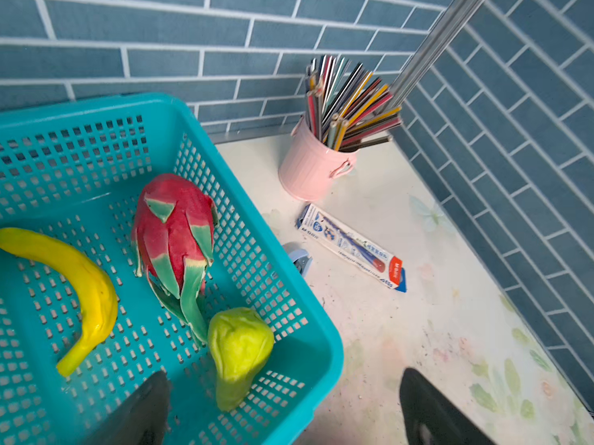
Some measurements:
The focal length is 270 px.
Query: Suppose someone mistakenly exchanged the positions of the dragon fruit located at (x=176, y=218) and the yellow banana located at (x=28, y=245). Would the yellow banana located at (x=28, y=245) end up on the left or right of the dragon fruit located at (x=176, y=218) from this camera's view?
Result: right
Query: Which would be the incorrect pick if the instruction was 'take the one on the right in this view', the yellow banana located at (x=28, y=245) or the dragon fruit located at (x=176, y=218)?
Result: the yellow banana
